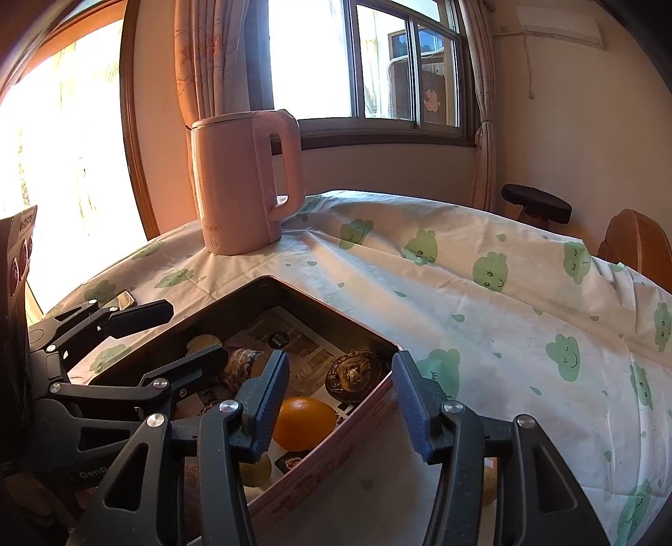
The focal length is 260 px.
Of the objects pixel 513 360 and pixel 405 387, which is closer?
pixel 405 387

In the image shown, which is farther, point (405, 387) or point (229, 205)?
point (229, 205)

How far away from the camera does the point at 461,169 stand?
5.677 ft

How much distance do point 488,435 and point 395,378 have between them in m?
0.052

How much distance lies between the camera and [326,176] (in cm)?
118.7

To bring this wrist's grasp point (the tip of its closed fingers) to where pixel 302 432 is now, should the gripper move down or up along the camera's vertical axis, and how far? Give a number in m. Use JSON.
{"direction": "down", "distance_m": 0.043}

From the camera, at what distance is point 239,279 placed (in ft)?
1.005

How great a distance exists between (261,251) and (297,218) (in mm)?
88

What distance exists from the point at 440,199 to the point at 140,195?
6.094ft

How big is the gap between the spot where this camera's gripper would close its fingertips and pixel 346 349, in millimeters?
69

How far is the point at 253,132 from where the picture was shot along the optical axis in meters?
0.289

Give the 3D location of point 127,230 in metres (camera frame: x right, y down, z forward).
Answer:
(-0.877, -0.245, 0.780)

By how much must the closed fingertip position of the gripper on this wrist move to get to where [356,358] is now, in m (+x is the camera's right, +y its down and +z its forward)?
(0.010, 0.008, 0.034)

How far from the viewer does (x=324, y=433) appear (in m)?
0.130

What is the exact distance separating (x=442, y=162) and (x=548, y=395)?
1.852m

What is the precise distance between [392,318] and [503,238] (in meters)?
0.179

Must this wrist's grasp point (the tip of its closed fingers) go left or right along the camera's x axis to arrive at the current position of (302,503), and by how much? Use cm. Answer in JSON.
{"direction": "left", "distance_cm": 2.2}

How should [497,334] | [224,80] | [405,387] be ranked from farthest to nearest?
1. [224,80]
2. [497,334]
3. [405,387]

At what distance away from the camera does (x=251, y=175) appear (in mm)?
323

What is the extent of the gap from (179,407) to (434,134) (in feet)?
6.320

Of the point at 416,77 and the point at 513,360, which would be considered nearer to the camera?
the point at 513,360

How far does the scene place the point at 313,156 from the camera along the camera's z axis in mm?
1102

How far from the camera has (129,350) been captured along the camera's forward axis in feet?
0.673

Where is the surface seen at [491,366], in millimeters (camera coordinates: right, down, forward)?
(122, 62, 175)

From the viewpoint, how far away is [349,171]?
1241mm

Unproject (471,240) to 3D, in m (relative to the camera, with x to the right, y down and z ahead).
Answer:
(0.161, -0.059, 0.279)

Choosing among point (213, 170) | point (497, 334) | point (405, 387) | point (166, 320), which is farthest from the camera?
point (213, 170)
